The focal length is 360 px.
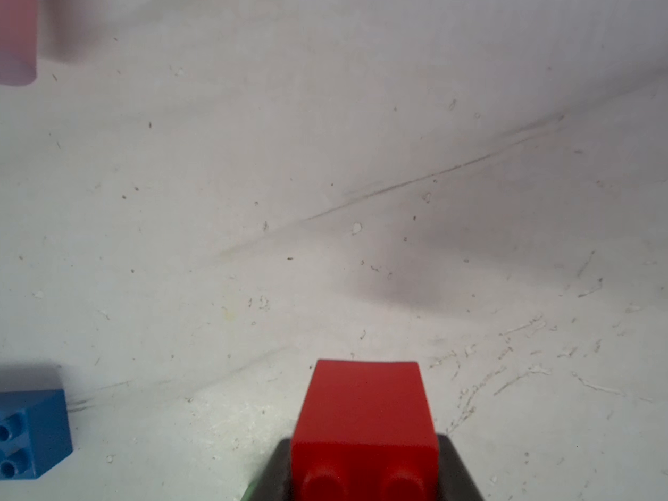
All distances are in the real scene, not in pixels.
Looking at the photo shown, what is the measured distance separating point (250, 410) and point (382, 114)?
0.464 feet

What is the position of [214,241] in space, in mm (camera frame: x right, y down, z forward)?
(-54, -4, 170)

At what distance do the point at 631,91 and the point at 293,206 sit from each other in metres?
0.15

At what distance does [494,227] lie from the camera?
0.497 ft

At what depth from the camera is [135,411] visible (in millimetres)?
184

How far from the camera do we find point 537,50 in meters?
0.14

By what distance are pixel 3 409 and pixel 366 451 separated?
0.613 ft

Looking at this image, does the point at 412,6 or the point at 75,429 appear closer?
the point at 412,6

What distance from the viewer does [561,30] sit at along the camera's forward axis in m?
0.14

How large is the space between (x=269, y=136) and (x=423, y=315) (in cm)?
10.1

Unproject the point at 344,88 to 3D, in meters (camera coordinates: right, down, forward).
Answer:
(0.005, -0.066, 0.156)

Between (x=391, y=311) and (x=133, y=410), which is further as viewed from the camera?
(x=133, y=410)

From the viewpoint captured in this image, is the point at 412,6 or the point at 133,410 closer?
the point at 412,6

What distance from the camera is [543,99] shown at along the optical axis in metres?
0.14

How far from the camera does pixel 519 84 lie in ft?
0.48

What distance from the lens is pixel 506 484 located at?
0.523ft

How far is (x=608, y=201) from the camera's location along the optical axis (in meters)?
0.14

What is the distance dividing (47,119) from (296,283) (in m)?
0.14

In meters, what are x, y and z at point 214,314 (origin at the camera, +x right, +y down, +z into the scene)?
(-0.055, 0.028, 0.173)

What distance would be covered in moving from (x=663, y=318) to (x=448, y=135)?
4.66 inches

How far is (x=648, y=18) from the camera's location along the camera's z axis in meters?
0.14
